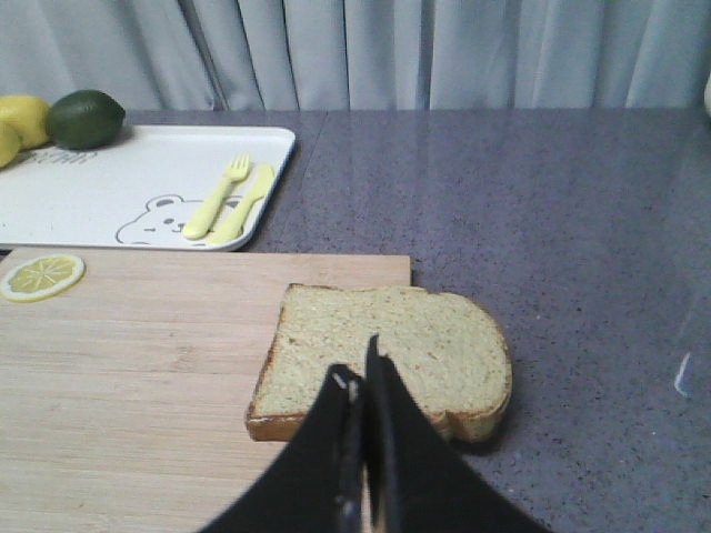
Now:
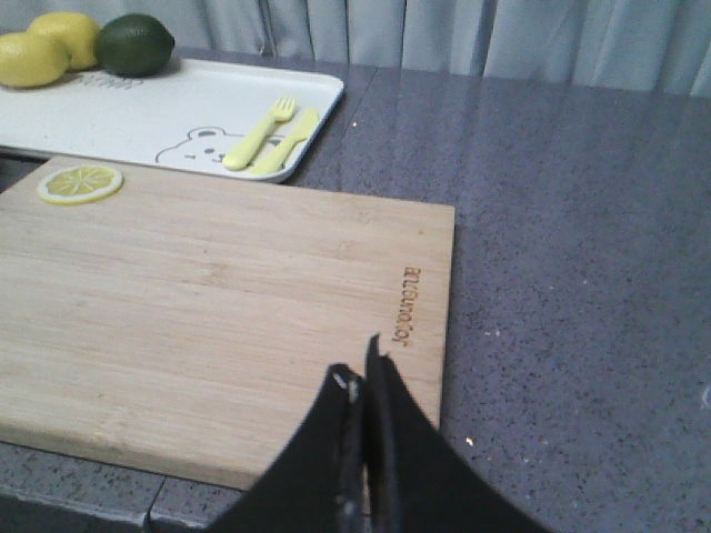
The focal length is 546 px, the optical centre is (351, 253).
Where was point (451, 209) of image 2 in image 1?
[406, 258]
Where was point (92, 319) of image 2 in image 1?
[66, 423]
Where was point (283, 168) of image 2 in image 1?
[243, 231]
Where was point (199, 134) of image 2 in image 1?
[157, 204]
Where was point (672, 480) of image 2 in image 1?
[631, 513]
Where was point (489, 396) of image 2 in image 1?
hidden
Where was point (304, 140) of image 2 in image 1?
[262, 198]
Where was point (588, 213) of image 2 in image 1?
[537, 244]
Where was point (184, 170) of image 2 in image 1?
[145, 248]
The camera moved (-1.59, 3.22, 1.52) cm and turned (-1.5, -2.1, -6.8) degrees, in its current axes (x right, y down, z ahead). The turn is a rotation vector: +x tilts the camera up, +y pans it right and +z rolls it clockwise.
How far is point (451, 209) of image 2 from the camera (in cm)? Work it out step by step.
Match in image 1: (406, 258)
Lens distortion: small
Without the rotation = (406, 258) rotated by (1.5, 2.1, 6.8) degrees = (426, 251)
Parallax in y = 251 − 209 = 42 px
Pixels from centre = 251 − 253 = -2 px
Depth = (focal length × move down − pixels from centre × move ahead) / parallax = (546 × 3.22 − (-2) × 1.52) / 42 = (1758.12 − (-3.04)) / 42 = 1761.16 / 42 = 41.9 cm
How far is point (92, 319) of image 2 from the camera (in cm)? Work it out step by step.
Match in image 1: (66, 423)
Lens distortion: small
Without the rotation = (66, 423) rotated by (1.5, 2.1, 6.8) degrees = (76, 372)
Parallax in y = 372 − 319 = 53 px
Pixels from centre = 372 − 253 = 119 px
Depth = (focal length × move down − pixels from centre × move ahead) / parallax = (546 × 3.22 − 119 × 1.52) / 53 = (1758.12 − 180.88) / 53 = 1577.24 / 53 = 29.8 cm
